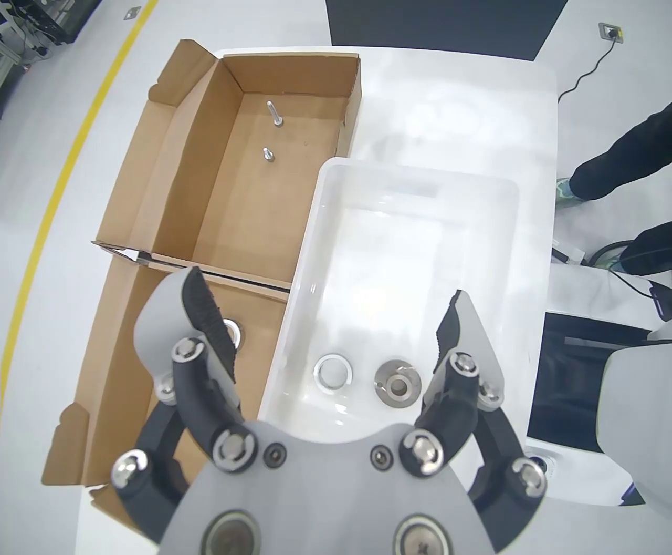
**Question:** How far are pixel (386, 181) and the bench located at (456, 94) from each other? Roughly is fine. Reply in plain English.
**Answer:** Straight-line distance, pixel (386, 181) to the bench located at (456, 94): 9 inches.

**Question:** Is the flanged hub located at (398, 388) more distant from the camera than 7 inches? (yes/no)
**Answer:** yes

**Question:** What is the distance between the flanged hub located at (398, 388) and the bolt box located at (248, 221), measured point to point? Roughly is fine. Reply in plain English.
**Answer:** The distance of the flanged hub located at (398, 388) from the bolt box located at (248, 221) is about 12 inches.

**Question:** Give me the depth of the bench located at (456, 94). Roughly is fine. Reply in plain English.
**Answer:** The depth at the bench located at (456, 94) is 14 inches.

**Question:** From the camera's viewpoint, is the bolt box located at (248, 221) closer in than pixel (61, 136)? (yes/no)
**Answer:** yes

